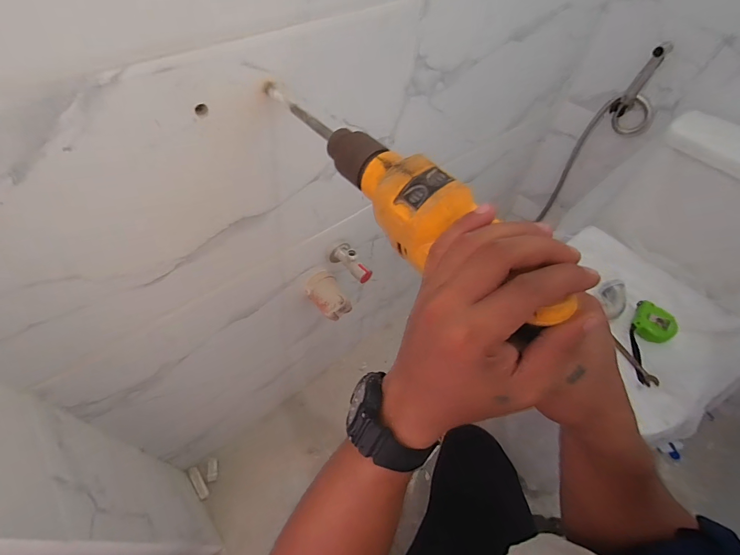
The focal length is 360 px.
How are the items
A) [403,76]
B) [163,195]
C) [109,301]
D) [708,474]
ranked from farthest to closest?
[708,474], [403,76], [109,301], [163,195]

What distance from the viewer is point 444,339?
199 millimetres

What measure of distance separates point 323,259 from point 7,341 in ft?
1.351

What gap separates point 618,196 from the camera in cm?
76.6

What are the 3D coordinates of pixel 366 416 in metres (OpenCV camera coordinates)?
(-0.002, 0.095, 0.247)

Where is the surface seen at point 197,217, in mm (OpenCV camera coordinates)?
(-199, -70, 418)

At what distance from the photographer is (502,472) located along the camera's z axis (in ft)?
2.329

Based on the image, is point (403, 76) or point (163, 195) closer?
point (163, 195)

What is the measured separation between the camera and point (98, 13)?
0.259 meters

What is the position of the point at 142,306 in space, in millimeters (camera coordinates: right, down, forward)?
(-277, 35, 443)

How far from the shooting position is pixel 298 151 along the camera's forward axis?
1.489 ft

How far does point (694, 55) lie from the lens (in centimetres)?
71.2

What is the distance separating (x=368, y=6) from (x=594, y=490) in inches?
20.63

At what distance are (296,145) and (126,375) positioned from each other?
38.8cm

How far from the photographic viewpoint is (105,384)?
48.5cm

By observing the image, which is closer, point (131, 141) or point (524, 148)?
point (131, 141)

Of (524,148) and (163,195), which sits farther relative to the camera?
(524,148)

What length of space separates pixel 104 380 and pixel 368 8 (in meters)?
0.563

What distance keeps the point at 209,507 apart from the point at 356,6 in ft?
3.201

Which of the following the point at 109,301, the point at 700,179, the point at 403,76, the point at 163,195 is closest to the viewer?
the point at 163,195

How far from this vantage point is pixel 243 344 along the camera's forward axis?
0.903 m

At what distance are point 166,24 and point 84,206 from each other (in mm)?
176

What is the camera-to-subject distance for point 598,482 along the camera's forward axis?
30.6cm
